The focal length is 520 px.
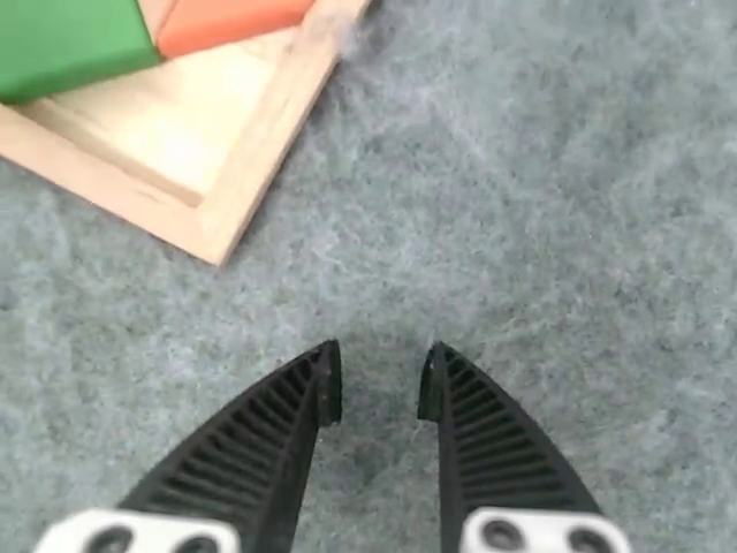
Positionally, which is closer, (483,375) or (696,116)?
(483,375)

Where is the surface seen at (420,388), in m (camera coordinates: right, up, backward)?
(0.010, -0.028, -0.131)

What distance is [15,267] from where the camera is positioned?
4.79 inches

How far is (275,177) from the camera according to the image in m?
0.130

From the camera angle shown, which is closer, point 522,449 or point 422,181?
point 522,449

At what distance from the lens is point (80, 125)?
0.120m

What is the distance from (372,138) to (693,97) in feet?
0.300

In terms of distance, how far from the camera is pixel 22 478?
0.123 metres

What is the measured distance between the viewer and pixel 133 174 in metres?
0.119

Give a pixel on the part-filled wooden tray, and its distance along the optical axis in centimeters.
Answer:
(248,172), 12.0 centimeters

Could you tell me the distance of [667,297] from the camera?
0.147 metres

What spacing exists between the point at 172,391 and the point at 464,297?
77mm

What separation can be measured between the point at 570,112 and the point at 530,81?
0.014m

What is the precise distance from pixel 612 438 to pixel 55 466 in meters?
0.143

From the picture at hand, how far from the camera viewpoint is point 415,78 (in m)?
0.134

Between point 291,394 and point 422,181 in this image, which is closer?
point 291,394

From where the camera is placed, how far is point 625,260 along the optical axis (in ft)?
0.473

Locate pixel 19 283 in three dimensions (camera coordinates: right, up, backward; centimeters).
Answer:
(-8.5, -0.2, -12.2)
